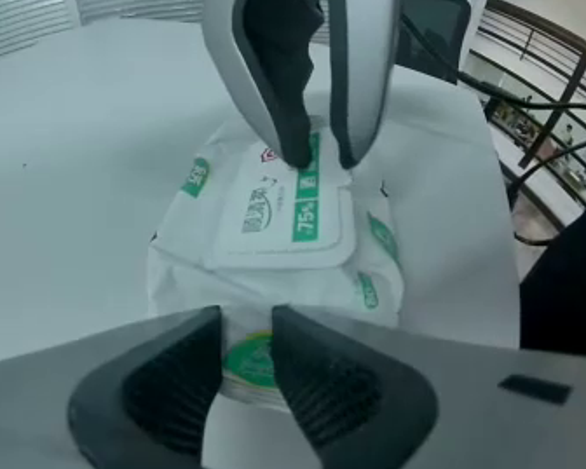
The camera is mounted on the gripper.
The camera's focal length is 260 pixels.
Euclidean the spot at pixel x=314, y=244–the wet wipes pack at x=281, y=258 ... 2 cm
Distance (the spot at pixel x=131, y=314, the spot at pixel x=208, y=7) ... 17 cm
camera depth of the spot at pixel x=25, y=185 ... 16 cm
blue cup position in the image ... No blue cup in this image
